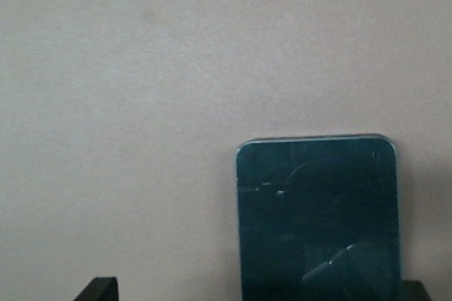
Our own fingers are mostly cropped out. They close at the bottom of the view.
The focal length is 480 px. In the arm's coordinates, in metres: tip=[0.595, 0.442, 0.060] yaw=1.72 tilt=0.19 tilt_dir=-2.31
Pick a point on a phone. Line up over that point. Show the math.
Phone: at (319, 209)
Going straight down, the gripper lands at: (281, 256)
Error right in the picture ≈ 0.016 m
Error up in the picture ≈ 0.021 m
Picture right, in the arm's axes = (cos(yaw), sin(yaw)) = (cos(1.72), sin(1.72)) = (-0.149, 0.989)
Picture up, in the arm's axes = (-sin(yaw), cos(yaw)) = (-0.989, -0.149)
Move = error right * picture right + error up * picture up = 0.016 * (-0.149, 0.989) + 0.021 * (-0.989, -0.149) = (-0.023, 0.013) m
Target = tip + move = (0.595, 0.442) + (-0.023, 0.013) = (0.572, 0.455) m
Distance to move = sqrt((-0.023)^2 + 0.013^2) = 0.026 m
Lined up to begin with (within 0.02 m)? 0.026 >= 0.02, so no
